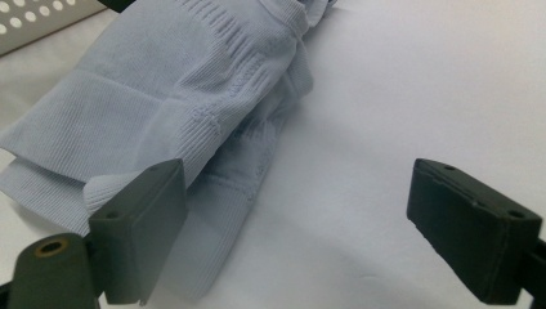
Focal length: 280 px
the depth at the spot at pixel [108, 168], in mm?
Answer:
Approximately 145 mm.
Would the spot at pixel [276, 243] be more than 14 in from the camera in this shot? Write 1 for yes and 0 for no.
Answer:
0
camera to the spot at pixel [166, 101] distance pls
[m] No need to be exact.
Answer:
Approximately 0.14 m.
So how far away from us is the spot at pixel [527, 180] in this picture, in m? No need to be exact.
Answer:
I'd estimate 0.15 m.
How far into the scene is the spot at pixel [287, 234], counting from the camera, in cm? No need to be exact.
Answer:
I'd say 15 cm.
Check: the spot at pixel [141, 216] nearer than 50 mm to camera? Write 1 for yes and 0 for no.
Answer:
0
